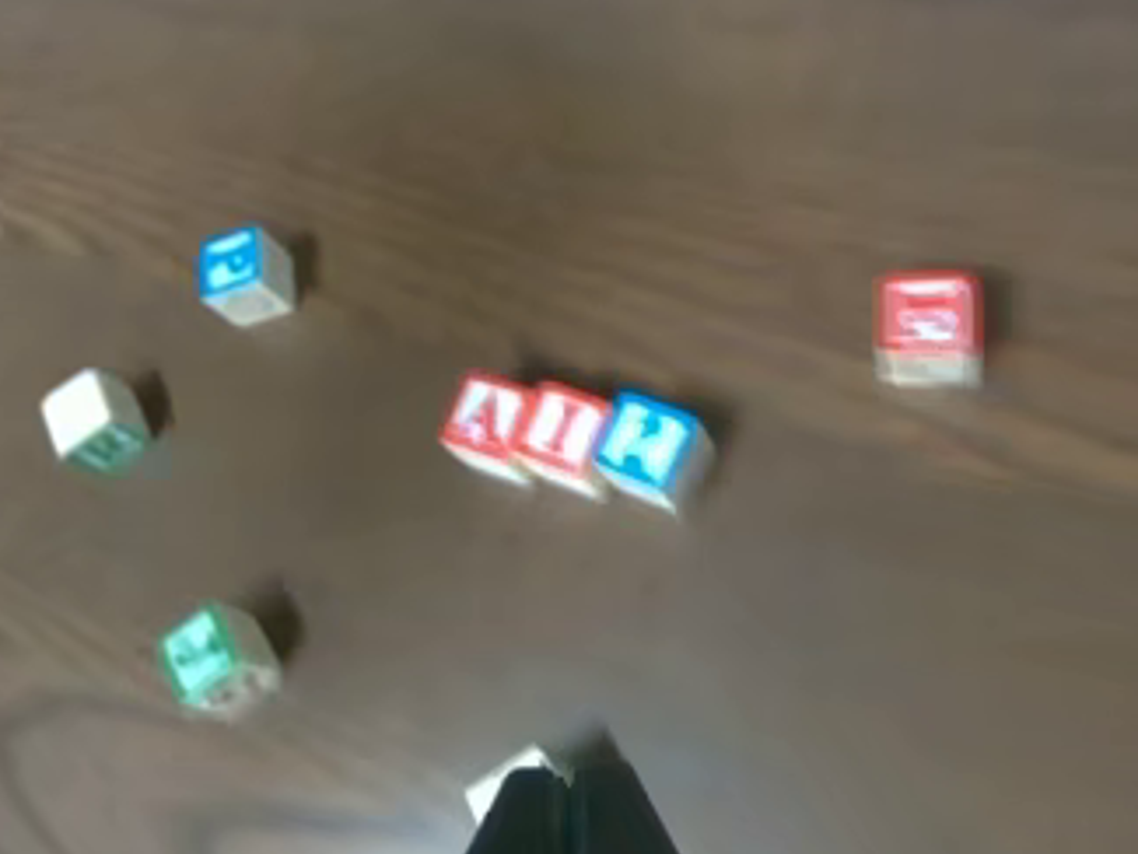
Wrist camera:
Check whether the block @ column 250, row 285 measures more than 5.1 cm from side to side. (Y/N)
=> N
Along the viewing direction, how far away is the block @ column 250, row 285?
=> 48.5 cm
